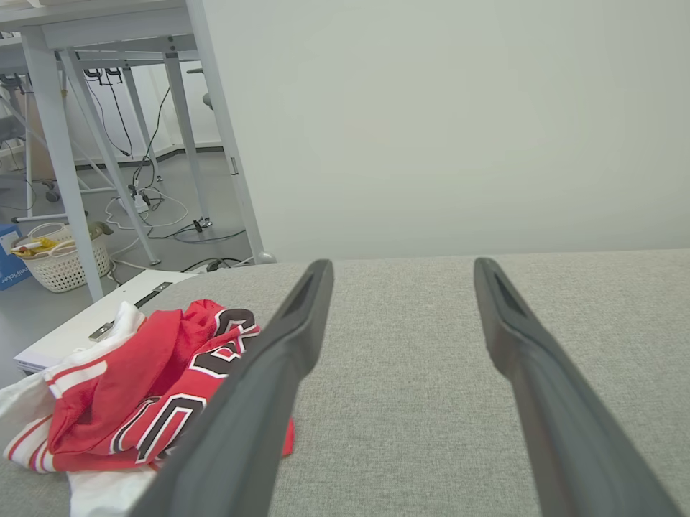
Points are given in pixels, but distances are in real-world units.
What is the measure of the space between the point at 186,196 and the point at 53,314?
1.059m

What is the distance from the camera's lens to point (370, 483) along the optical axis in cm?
22.5

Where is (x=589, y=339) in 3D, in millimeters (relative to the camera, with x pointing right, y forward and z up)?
(218, 288, -73)

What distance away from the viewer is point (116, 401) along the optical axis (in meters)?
0.236

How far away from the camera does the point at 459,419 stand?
24.9 cm

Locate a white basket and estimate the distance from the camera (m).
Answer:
[65, 262], 1.234 m

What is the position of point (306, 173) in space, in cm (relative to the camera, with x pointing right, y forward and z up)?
(-7.3, 68.8, 16.6)

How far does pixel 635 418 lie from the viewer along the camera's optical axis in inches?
8.80

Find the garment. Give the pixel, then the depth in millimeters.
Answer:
[145, 388], 249 millimeters

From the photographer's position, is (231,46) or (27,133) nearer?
(231,46)

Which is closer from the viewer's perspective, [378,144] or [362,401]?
[362,401]

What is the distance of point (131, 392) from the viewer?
9.52 inches

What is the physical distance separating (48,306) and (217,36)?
3.648 feet

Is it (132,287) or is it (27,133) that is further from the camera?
(27,133)

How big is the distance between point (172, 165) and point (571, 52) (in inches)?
114.93

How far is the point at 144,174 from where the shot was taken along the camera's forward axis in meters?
2.413

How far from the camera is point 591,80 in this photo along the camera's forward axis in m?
0.502

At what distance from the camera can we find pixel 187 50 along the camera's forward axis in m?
1.288

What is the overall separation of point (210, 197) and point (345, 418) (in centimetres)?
198.8
